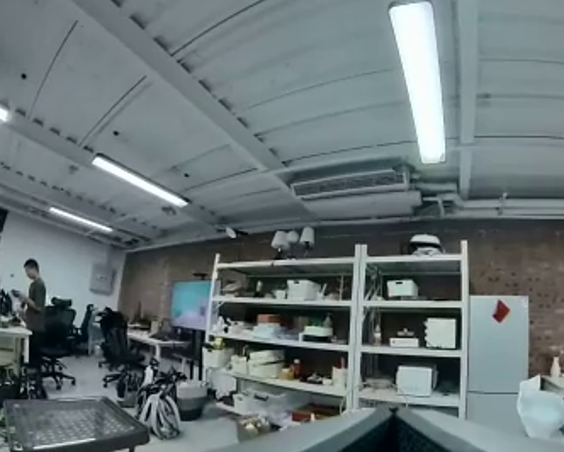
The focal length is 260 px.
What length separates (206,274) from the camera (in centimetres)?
407.5

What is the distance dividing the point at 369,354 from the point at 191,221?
3.982 meters

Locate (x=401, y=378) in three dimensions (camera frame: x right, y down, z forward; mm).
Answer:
(922, 1263, 1711)

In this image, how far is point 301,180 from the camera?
3.036 metres

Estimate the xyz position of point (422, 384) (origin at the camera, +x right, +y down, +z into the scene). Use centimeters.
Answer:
(106.1, 128.9, 158.9)

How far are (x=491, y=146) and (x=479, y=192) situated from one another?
1.008 metres

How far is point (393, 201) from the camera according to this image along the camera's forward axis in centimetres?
256.6

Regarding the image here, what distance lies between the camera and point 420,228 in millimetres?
2695

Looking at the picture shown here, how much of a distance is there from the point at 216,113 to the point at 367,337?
8.144 ft

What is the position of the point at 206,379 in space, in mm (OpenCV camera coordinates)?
(-1093, 1871, 3078)

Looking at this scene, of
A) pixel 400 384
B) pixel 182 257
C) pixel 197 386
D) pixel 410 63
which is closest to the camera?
pixel 410 63

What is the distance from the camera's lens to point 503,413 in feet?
3.634

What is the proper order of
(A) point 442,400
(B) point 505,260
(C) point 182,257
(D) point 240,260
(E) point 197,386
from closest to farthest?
(A) point 442,400
(B) point 505,260
(E) point 197,386
(D) point 240,260
(C) point 182,257

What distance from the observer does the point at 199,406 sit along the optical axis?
8.702 feet

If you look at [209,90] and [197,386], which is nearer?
[209,90]

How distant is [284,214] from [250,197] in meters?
0.616

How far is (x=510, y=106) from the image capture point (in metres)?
1.418

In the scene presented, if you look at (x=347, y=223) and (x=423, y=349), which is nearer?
(x=423, y=349)

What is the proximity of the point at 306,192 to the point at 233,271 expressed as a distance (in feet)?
5.104

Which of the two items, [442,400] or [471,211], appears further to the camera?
[471,211]

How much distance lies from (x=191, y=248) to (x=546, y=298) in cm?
555.9

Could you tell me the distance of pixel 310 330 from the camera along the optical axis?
2374 mm

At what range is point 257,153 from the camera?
2.675 meters
